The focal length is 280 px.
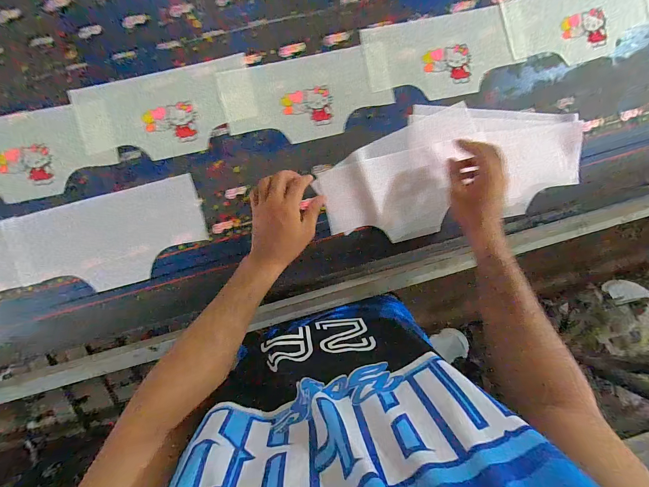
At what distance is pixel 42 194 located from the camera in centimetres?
46.1

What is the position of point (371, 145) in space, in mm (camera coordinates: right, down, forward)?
(80, -167, 479)

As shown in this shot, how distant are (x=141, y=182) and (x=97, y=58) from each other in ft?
0.68

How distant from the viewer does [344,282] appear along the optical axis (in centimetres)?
50.5

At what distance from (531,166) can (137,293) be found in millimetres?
739

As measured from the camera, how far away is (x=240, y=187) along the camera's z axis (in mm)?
480

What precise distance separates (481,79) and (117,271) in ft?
2.36

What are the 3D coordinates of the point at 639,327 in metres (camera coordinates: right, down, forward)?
(1.684, 0.452, 1.499)

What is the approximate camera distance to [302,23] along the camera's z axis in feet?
1.55

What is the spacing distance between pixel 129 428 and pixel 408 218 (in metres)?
0.47

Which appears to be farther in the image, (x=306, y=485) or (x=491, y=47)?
(x=491, y=47)

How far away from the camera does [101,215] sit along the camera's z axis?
1.537 ft

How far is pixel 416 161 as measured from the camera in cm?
49.4

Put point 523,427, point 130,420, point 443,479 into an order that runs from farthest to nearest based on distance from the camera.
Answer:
point 130,420, point 523,427, point 443,479

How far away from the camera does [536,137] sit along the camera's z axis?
0.50 metres

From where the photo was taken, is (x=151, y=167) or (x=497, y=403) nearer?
(x=497, y=403)

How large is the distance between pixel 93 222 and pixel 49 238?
0.272 feet

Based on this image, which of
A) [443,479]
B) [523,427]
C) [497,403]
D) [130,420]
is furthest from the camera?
[130,420]

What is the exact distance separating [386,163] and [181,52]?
385mm

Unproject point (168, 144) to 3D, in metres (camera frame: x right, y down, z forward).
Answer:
(-0.260, -0.164, 0.467)

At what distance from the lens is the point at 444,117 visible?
19.59 inches

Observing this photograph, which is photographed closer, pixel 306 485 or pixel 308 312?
pixel 306 485

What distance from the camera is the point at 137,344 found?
1.605ft
